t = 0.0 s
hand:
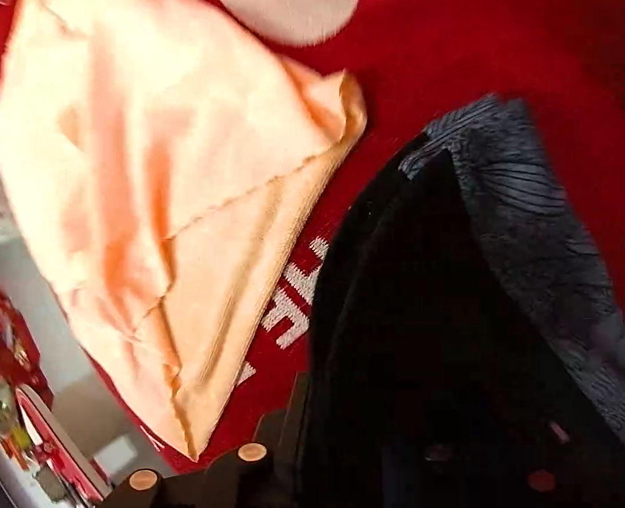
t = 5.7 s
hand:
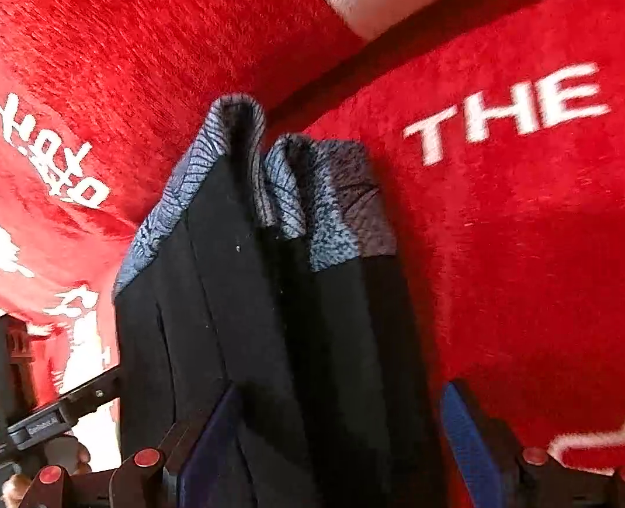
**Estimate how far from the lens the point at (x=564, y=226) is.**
10.9 cm.

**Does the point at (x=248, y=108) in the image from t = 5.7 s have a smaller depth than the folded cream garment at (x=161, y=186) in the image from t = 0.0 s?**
Yep.

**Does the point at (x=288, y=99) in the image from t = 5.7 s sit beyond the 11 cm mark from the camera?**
Yep.

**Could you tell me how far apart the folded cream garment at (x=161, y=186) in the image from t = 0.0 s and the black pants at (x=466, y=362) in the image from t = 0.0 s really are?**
19.7 cm.

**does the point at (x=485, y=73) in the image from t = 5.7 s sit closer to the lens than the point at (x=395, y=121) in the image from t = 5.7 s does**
Yep.

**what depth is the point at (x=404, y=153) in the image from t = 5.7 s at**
16.2 cm.

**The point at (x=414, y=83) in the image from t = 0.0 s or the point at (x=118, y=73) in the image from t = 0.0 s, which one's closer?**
The point at (x=414, y=83) in the image from t = 0.0 s.

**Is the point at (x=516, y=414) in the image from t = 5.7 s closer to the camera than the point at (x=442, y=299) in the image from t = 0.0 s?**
Yep.

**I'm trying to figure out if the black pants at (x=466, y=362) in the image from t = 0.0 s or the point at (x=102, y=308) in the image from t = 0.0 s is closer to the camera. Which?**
The black pants at (x=466, y=362) in the image from t = 0.0 s.

